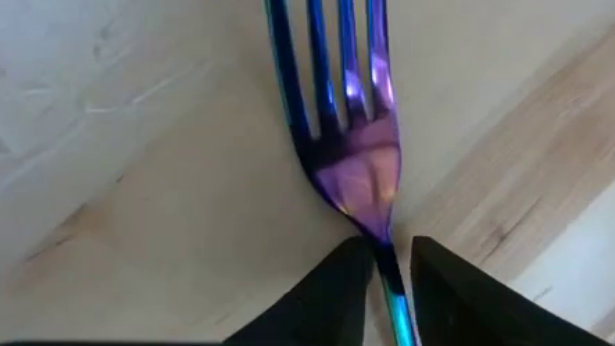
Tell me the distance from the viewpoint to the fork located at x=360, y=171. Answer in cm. 8.9 cm
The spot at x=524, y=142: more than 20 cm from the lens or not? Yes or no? no
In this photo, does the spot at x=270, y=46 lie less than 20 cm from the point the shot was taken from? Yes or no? yes
